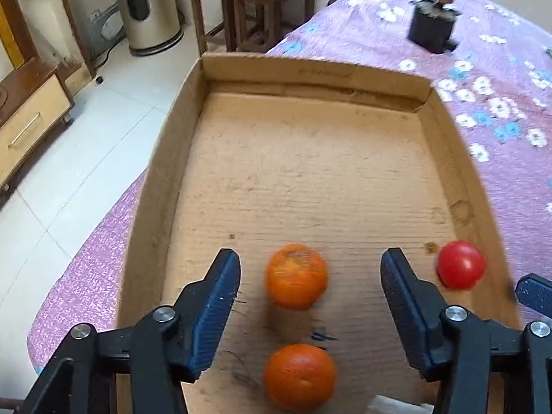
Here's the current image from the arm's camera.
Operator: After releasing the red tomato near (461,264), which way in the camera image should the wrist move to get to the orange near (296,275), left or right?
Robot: left
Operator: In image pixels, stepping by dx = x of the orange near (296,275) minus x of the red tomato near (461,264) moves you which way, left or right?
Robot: left
